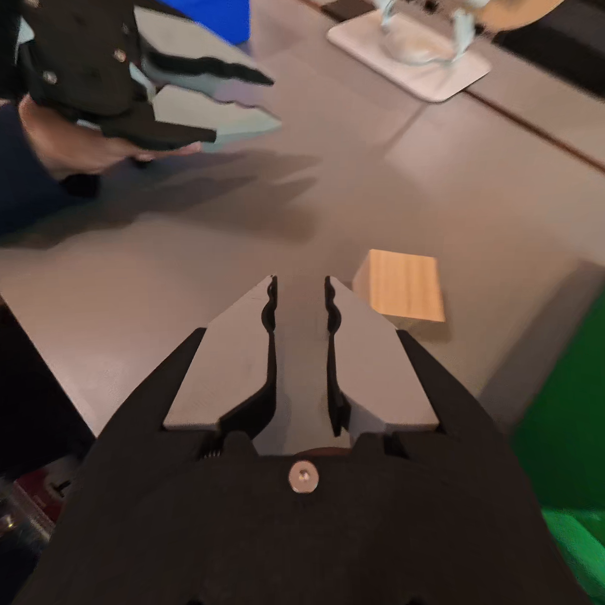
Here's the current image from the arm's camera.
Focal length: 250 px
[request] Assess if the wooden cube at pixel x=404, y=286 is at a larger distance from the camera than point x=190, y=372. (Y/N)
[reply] Y
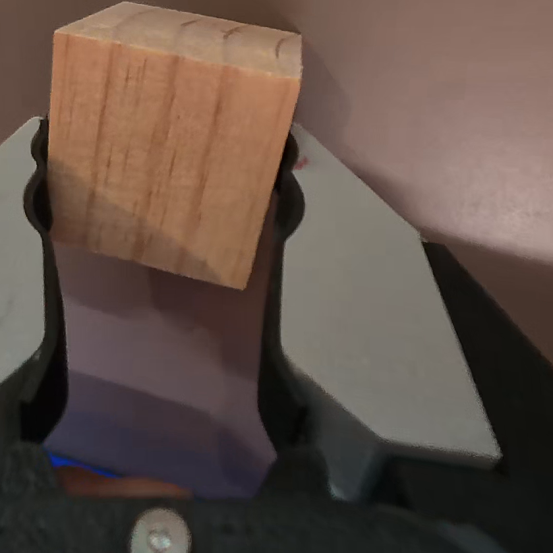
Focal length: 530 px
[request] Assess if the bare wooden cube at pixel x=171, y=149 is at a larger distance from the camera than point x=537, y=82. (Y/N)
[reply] N
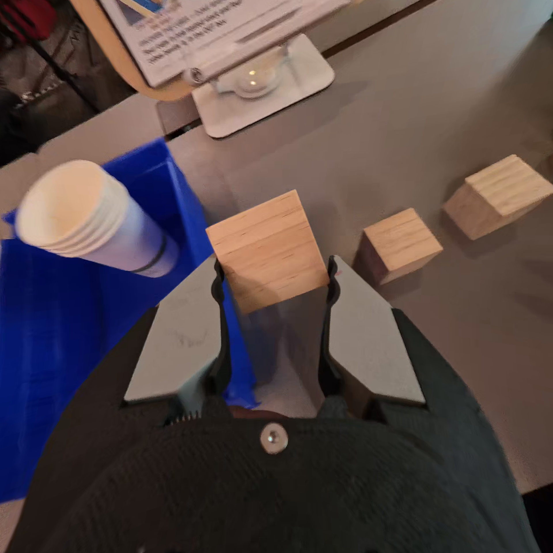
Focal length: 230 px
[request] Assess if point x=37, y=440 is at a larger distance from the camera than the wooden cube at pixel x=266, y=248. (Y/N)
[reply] Y
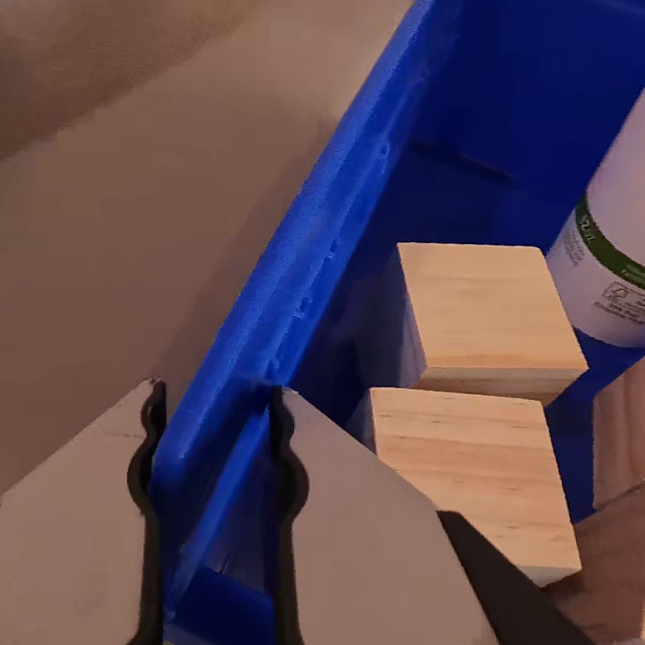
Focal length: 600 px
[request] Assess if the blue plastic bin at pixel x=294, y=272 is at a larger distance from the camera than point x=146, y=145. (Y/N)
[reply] N
